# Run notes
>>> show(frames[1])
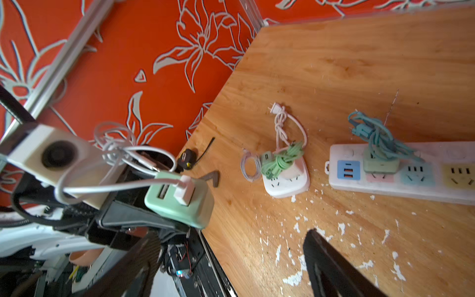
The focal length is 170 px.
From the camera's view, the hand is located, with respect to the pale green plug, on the left.
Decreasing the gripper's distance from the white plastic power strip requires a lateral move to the right.
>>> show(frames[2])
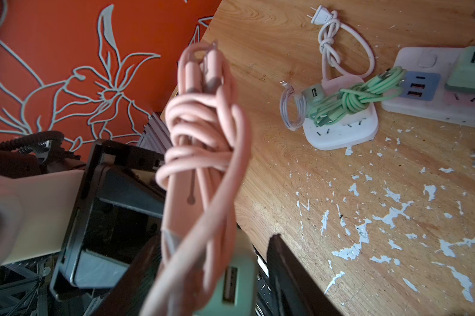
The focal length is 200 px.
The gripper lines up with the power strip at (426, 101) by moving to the right.
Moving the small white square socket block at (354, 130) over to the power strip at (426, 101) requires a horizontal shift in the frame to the right.
